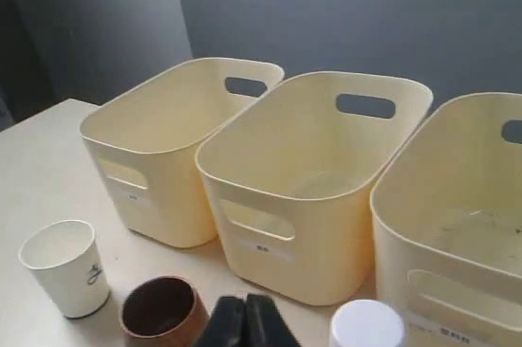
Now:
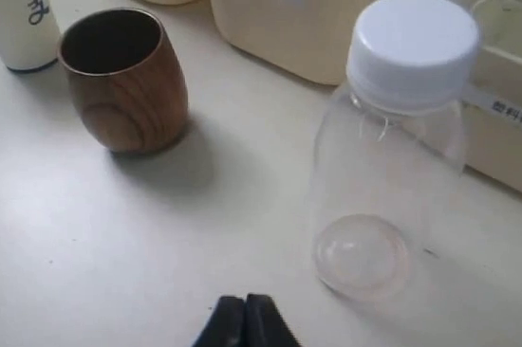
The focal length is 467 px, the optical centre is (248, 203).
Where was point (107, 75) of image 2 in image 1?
[158, 336]
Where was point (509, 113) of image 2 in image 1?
[453, 335]
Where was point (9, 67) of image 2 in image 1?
[66, 316]
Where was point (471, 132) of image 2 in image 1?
[431, 346]
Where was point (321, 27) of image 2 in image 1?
[307, 271]
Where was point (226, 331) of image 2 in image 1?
on the gripper
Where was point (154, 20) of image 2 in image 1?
[189, 285]
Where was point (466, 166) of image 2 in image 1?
out of view
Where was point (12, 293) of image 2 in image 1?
out of view
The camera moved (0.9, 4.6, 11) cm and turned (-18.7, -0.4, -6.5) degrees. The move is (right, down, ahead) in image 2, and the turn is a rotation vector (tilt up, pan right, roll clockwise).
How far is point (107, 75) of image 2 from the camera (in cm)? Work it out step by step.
Match in image 1: (158, 336)
Lens distortion: small
Without the rotation = (158, 336) rotated by (18.7, 0.4, 6.5) degrees = (159, 170)
Disparity in y = 170 - 75 = 95 px
Pixels from centre = 170 - 203 = -33 px
Depth = (focal length * move down - pixels from centre * move ahead) / disparity = (467 * 4.6 - (-33) * 11) / 95 = (2148.2 - (-363)) / 95 = 2511.2 / 95 = 26.4 cm
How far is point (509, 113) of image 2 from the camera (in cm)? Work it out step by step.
Match in image 1: (453, 335)
Lens distortion: small
Without the rotation = (453, 335) rotated by (18.7, 0.4, 6.5) degrees = (441, 201)
Disparity in y = 201 - 113 = 88 px
Pixels from centre = 201 - 203 = -2 px
Depth = (focal length * move down - pixels from centre * move ahead) / disparity = (467 * 4.6 - (-2) * 11) / 88 = (2148.2 - (-22)) / 88 = 2170.2 / 88 = 24.7 cm
